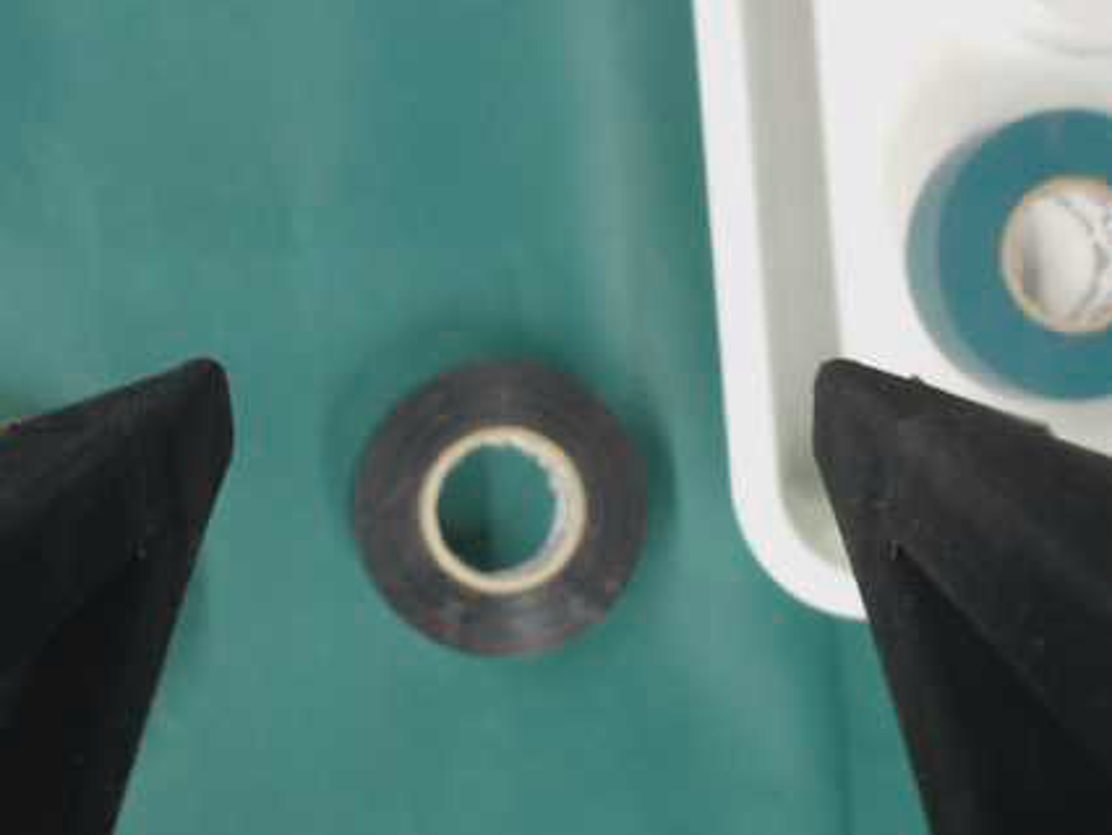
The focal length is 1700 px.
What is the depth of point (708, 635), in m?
0.40
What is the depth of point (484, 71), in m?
0.40
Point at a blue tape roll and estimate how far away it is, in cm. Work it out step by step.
Location: (977, 319)
Opposite edges: (1057, 110), (1057, 397)
Apparent size = 397 - 110 = 287 px
Physical size ≈ 6.8 cm
Distance = focal length * physical size / apparent size = 1700 * 6.8 / 287 = 40.3 cm
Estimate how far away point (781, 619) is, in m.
0.40
